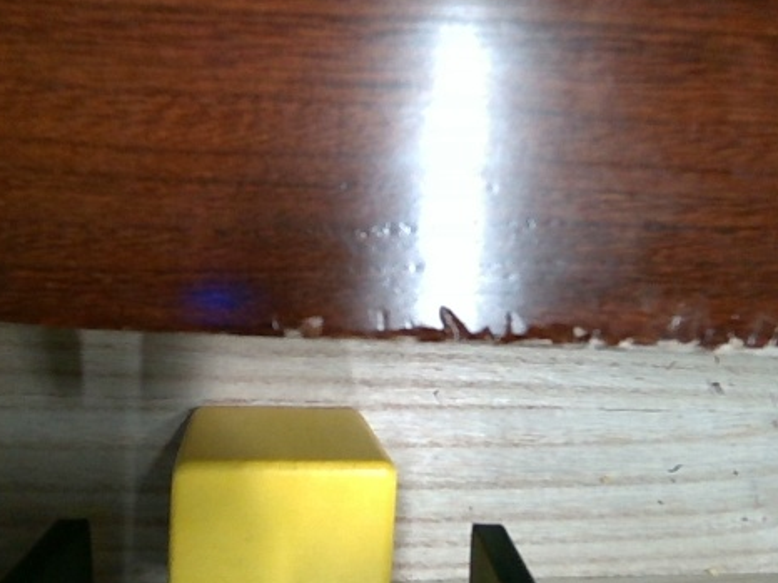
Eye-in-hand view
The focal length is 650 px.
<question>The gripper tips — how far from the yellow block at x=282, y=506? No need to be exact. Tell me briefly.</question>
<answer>From the fingertips, the distance to the yellow block at x=282, y=506 comes to 0.03 m.</answer>
